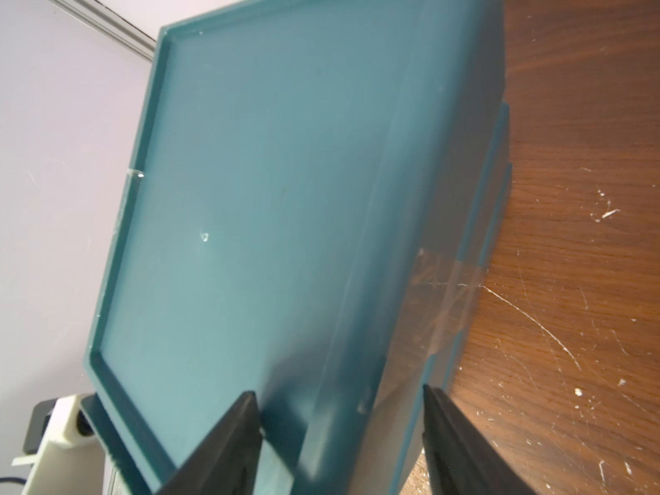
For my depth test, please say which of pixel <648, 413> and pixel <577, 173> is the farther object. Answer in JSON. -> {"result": "pixel <577, 173>"}
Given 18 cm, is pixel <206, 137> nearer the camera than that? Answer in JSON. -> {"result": true}
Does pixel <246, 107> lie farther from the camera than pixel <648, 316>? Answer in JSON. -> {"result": false}
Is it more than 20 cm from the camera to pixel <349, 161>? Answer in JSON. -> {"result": false}
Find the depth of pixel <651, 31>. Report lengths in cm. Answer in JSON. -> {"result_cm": 22.8}
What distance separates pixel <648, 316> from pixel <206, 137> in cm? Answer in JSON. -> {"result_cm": 31.6}
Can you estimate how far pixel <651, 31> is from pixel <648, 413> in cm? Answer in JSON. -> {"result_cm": 27.8}
